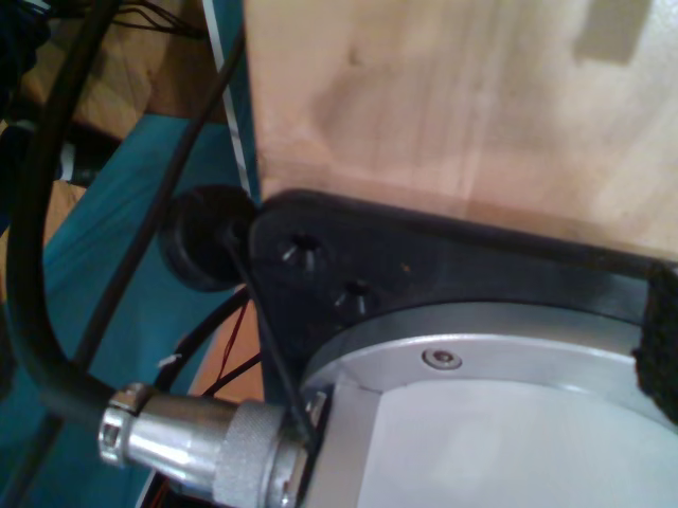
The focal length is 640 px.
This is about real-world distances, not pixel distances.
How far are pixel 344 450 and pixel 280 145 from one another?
0.223 ft

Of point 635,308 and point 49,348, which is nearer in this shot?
point 635,308

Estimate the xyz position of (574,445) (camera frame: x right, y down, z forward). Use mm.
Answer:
(46, 36, 125)

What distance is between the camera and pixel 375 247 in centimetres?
13.1

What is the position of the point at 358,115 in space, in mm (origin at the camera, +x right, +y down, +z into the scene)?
(4, -25, 115)

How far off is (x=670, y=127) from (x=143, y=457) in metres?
0.128

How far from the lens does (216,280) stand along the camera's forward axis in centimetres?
14.7

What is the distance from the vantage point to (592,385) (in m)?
0.133

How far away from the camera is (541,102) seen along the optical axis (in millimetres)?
104

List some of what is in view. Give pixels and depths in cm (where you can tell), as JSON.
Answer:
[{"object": "thick black cable", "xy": [28, 265]}, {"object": "silver connector", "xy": [200, 445], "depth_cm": 15.0}, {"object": "wooden board", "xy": [457, 96], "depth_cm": 10.7}]

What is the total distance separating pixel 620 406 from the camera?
0.436 feet

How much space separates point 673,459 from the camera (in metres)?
0.131

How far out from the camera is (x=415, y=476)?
127 mm

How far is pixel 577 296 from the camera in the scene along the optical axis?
127 millimetres

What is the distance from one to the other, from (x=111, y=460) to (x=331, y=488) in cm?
5.4
